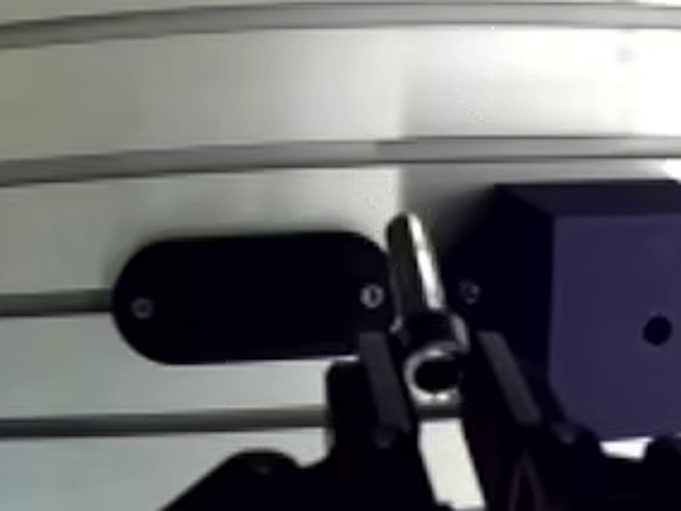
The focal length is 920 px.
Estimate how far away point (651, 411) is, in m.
0.278
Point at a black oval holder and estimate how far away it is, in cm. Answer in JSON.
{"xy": [226, 298], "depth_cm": 32.4}
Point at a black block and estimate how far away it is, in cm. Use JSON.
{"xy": [600, 267], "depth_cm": 26.6}
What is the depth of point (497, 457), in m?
0.149
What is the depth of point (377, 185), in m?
0.330
